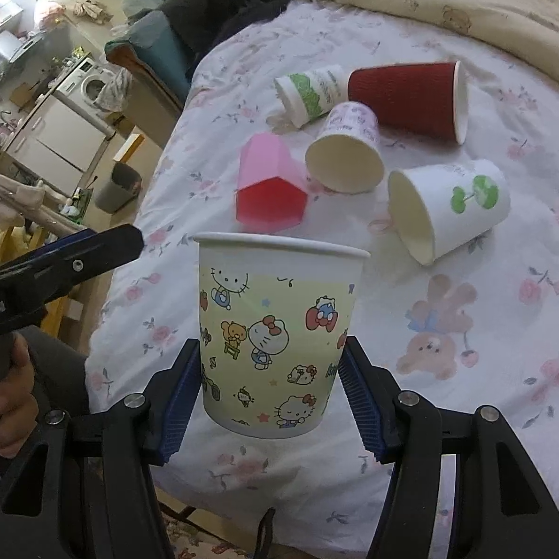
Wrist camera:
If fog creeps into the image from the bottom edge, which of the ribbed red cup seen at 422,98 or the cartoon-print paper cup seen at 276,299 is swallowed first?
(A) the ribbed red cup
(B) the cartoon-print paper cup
B
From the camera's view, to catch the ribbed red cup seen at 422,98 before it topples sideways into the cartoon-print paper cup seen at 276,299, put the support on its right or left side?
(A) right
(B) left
B
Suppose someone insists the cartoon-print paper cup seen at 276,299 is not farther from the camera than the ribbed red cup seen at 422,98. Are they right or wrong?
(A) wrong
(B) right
B
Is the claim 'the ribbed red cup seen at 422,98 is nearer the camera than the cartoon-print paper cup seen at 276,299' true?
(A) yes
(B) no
B
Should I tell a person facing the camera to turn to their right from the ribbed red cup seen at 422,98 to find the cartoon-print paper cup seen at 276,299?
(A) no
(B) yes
B
